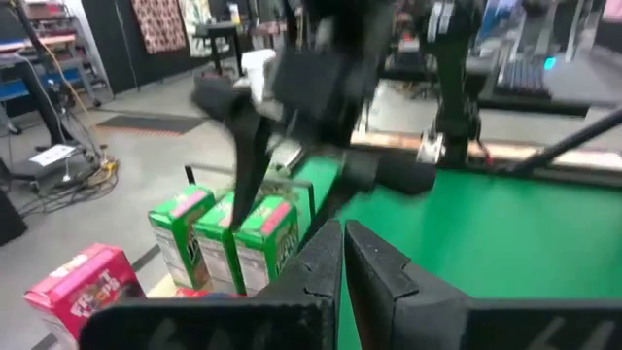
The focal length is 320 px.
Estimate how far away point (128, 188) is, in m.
2.556
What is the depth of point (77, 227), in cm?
211.1
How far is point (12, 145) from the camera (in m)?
3.313
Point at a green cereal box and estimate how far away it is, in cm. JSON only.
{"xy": [173, 217], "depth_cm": 36.8}
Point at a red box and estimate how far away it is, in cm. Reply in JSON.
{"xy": [93, 281], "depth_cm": 29.7}
